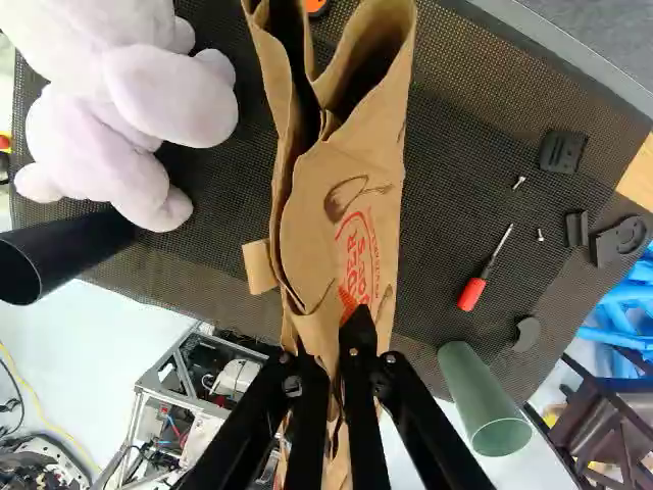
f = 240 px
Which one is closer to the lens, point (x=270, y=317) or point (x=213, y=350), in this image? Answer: Point (x=270, y=317), by the look of it.
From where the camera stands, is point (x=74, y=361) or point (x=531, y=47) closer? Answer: Point (x=531, y=47), I think.
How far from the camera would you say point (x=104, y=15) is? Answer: 17.3 centimetres from the camera.
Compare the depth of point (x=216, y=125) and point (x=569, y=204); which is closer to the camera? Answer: It looks like point (x=216, y=125) is nearer.
